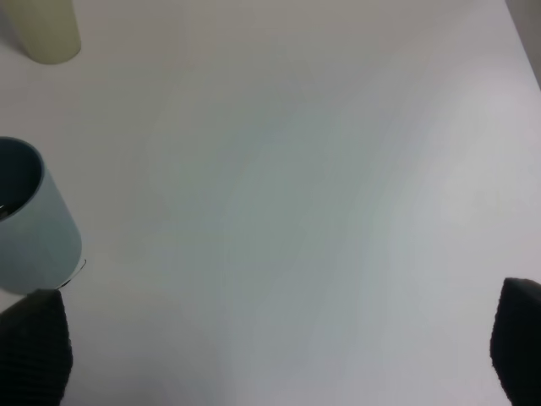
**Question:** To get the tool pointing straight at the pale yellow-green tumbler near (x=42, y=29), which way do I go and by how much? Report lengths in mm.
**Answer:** left: 171; up: 43

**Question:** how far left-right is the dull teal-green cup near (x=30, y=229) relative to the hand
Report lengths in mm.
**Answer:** left: 116

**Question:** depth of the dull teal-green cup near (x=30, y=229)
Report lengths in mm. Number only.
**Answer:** 252

